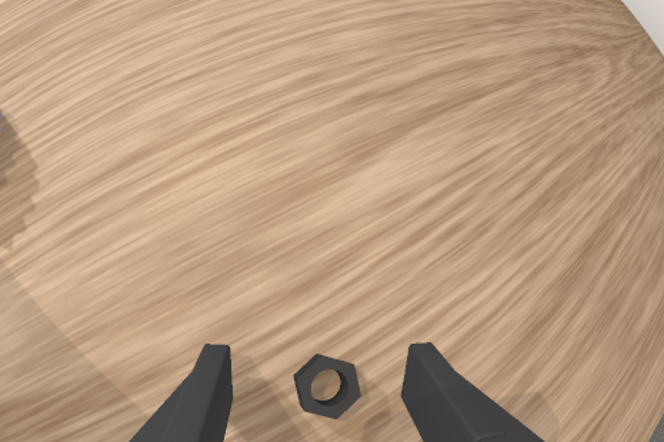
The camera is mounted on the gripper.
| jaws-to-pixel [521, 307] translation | 3 inches right; 0 inches up; 1 inch forward |
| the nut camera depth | 4 inches |
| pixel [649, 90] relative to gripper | 12 inches right; 6 inches up; 4 inches forward |
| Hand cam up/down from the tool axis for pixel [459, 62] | up |
